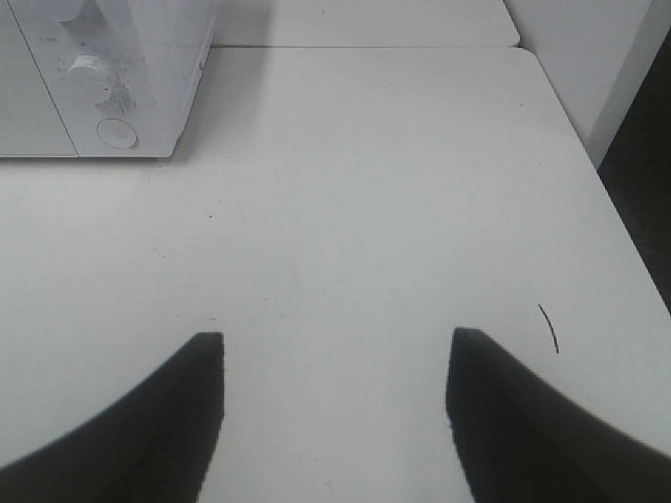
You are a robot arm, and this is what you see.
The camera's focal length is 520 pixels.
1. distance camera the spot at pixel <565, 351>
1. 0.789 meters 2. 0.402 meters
2
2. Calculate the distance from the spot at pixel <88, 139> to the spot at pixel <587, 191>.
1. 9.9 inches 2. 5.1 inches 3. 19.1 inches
3
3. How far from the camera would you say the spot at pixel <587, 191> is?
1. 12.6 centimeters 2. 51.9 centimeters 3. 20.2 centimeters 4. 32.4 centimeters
2
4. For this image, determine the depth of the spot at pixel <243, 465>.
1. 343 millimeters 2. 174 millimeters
1
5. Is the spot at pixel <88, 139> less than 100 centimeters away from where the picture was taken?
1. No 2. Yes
2
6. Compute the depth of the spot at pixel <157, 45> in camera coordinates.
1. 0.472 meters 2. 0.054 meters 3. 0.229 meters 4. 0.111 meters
1
